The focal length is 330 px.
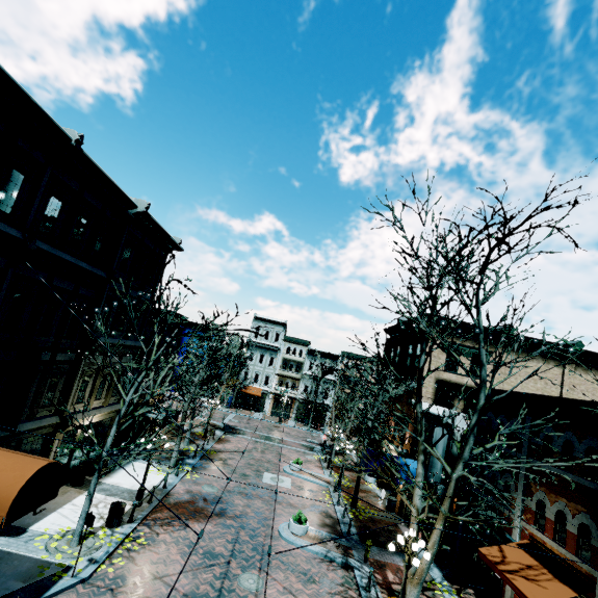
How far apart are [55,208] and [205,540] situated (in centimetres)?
1512

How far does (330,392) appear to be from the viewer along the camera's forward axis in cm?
5010

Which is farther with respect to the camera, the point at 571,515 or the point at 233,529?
the point at 233,529

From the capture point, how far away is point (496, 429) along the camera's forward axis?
53.4 feet

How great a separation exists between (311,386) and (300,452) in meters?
17.6

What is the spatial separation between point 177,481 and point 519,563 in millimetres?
17205

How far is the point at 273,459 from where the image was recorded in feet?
93.5

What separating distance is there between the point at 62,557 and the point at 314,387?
40.6 metres

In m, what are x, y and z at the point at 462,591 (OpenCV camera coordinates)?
(7.52, 13.57, 14.70)

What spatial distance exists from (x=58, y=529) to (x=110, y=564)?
9.31ft

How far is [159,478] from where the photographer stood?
63.0 feet

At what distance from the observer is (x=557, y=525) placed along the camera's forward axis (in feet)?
38.7

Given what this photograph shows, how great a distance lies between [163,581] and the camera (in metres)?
11.4

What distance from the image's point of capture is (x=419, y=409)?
13496 millimetres

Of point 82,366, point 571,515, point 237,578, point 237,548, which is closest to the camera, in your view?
point 571,515

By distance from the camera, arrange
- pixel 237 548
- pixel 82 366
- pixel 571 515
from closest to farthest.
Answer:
pixel 571 515 < pixel 237 548 < pixel 82 366

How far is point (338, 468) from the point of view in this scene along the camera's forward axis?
2977 centimetres

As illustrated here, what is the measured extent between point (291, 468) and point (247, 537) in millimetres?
11150

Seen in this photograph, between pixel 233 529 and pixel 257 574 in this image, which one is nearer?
pixel 257 574

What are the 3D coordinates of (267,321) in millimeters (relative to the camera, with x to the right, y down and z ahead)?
(-4915, 3979, 52175)

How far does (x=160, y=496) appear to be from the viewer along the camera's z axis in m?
17.1

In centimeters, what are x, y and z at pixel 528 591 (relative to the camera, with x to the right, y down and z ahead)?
(729, 934, 1010)
